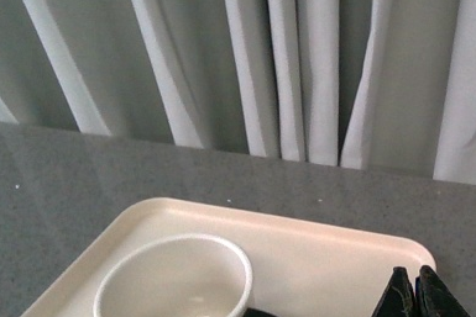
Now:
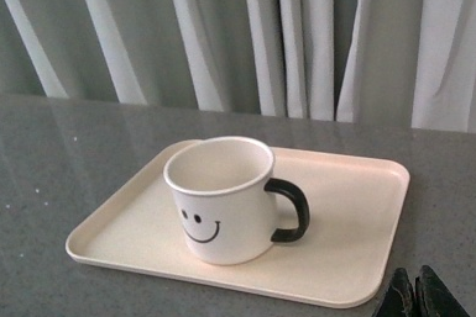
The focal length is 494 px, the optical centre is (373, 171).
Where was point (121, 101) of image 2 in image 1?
[81, 130]
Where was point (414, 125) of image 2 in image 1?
[438, 176]
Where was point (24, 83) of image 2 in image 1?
out of view
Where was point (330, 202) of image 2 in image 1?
[332, 303]
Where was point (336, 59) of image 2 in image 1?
[342, 94]
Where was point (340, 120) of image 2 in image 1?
[346, 165]
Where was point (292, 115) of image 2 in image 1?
[286, 157]
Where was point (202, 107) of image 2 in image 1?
[177, 142]
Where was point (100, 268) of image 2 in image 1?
out of view
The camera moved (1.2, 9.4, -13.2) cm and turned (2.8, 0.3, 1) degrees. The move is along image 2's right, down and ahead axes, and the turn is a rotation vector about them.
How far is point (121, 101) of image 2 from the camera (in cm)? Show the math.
Match in image 1: (81, 130)
Lens distortion: small
With the camera's turn undone = (81, 130) rotated by (-2.8, -0.3, -1) degrees = (78, 159)
Disparity in y = 159 - 101 = 58 px
Pixels from centre = 159 - 171 = -12 px
Depth = (focal length * move down - pixels from centre * move ahead) / disparity = (494 * 9.4 - (-12) * (-13.2)) / 58 = (4643.6 - 158.4) / 58 = 4485.2 / 58 = 77.3 cm
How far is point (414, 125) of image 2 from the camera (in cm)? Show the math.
Match in image 1: (438, 176)
Lens distortion: small
With the camera's turn undone = (438, 176) rotated by (-2.8, -0.3, -1) degrees = (436, 199)
Disparity in y = 199 - 125 = 74 px
Pixels from centre = 199 - 171 = 28 px
Depth = (focal length * move down - pixels from centre * move ahead) / disparity = (494 * 9.4 - 28 * (-13.2)) / 74 = (4643.6 - (-369.6)) / 74 = 5013.2 / 74 = 67.7 cm
